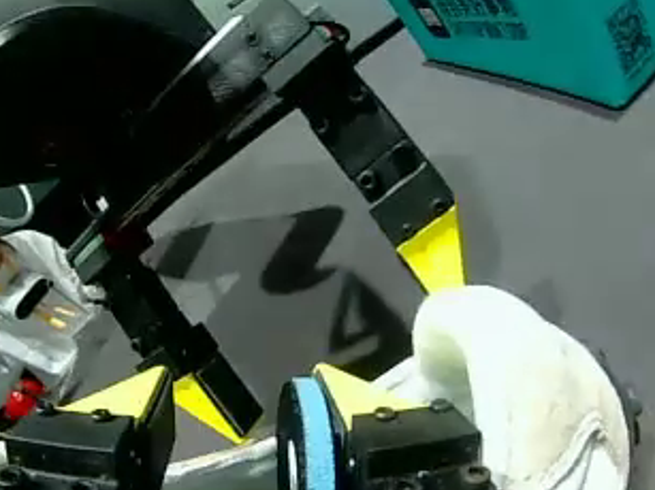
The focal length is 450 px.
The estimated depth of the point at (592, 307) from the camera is 18.8 centimeters.
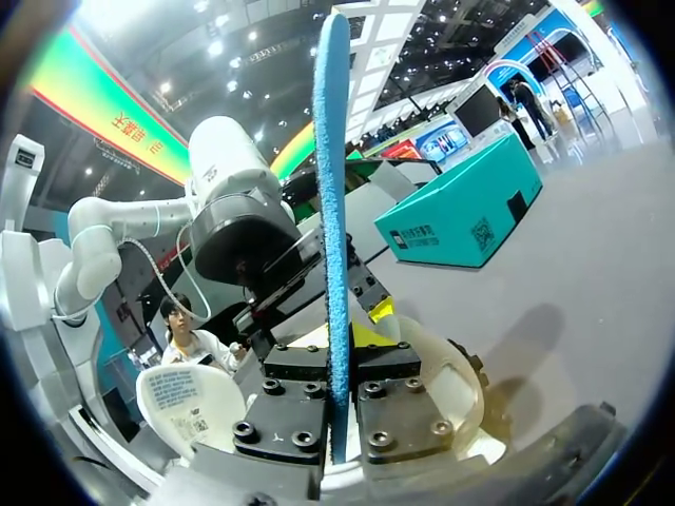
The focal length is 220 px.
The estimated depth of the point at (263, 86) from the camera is 442.3 centimeters.
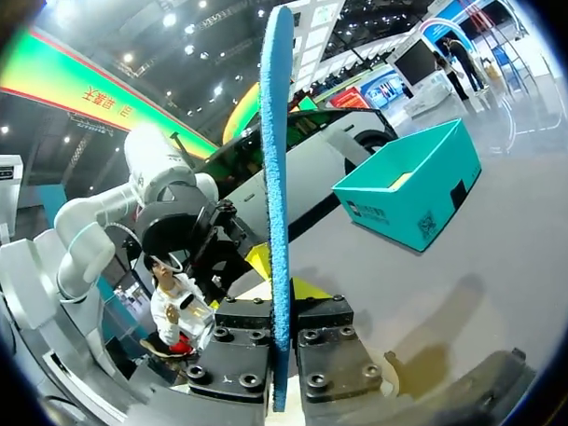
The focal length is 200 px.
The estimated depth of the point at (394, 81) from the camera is 527.4 centimeters.
